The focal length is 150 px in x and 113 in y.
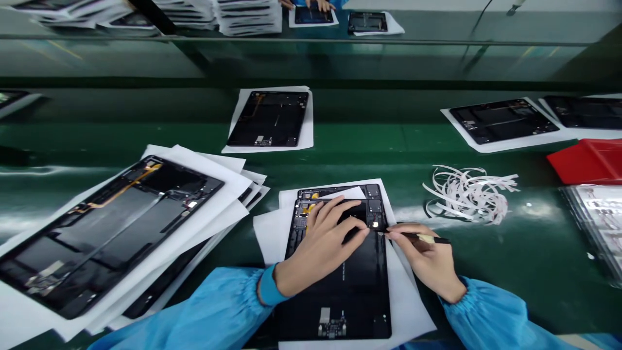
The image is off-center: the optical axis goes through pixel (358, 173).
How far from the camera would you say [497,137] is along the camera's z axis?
1.227ft

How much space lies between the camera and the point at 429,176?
31.6 centimetres

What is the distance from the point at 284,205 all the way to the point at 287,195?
0.024 meters

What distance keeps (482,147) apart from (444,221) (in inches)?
9.66

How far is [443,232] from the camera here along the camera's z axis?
0.270 metres

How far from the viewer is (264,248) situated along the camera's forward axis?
9.80 inches

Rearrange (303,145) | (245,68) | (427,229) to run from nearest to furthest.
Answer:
(427,229), (303,145), (245,68)

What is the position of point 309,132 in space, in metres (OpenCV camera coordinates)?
(-0.116, -0.129, 0.358)

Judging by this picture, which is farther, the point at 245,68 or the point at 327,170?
the point at 245,68

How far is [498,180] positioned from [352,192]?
258 mm

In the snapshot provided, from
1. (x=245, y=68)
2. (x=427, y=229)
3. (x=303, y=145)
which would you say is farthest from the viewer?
(x=245, y=68)

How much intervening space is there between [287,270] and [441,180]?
33.1cm

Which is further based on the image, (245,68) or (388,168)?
(245,68)

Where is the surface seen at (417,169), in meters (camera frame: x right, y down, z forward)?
(0.123, -0.012, 0.320)

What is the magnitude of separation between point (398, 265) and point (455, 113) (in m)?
0.481

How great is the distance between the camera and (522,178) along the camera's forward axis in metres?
0.318

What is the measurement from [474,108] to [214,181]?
63.0 centimetres

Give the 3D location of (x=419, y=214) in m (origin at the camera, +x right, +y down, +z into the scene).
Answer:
(0.113, 0.101, 0.285)

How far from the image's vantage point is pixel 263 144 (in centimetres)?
34.6

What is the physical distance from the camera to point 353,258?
0.793 ft

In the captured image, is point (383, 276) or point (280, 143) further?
point (280, 143)

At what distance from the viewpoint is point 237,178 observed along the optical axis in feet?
0.842

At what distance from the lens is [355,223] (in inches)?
8.89
